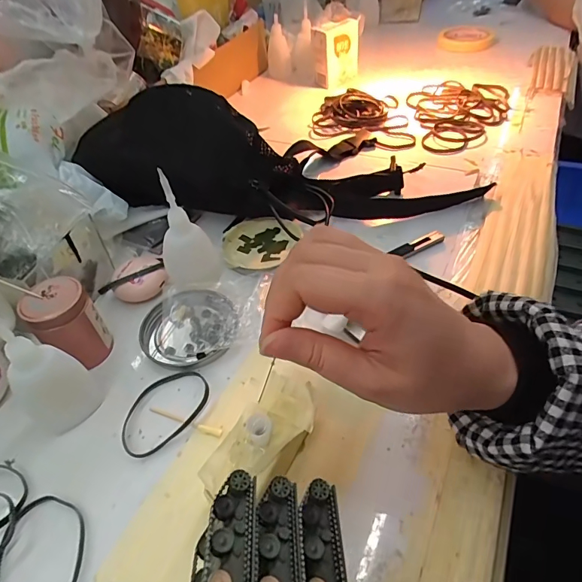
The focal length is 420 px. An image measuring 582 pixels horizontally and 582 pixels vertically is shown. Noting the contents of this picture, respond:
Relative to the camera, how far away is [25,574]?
0.240 metres

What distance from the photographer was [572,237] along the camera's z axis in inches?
24.59

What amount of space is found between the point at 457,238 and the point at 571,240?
1.089 feet

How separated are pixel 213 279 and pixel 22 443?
0.611 ft

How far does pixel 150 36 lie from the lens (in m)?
0.535

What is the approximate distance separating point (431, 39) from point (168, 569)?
96.6cm

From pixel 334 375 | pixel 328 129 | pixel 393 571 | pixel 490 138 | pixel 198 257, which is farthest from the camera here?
pixel 328 129

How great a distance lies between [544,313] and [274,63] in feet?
2.239

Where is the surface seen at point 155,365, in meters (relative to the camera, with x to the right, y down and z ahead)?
(-0.106, 0.058, 0.329)

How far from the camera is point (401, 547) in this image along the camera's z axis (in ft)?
0.765

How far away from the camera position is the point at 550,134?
52.7 centimetres

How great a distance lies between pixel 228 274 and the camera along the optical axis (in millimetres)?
387

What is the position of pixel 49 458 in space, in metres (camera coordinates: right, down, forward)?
(-0.163, 0.113, 0.283)

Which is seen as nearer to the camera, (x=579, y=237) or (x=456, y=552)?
(x=456, y=552)

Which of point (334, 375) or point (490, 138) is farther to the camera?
point (490, 138)

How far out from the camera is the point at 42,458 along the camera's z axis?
0.931 feet

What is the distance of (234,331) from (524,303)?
206mm

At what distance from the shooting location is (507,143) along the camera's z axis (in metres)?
0.523

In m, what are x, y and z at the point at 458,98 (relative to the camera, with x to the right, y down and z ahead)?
(0.240, -0.275, 0.603)

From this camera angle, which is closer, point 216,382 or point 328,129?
point 216,382

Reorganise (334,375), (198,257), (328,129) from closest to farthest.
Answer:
1. (334,375)
2. (198,257)
3. (328,129)

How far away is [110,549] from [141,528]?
0.063 ft

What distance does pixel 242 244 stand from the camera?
1.408 ft
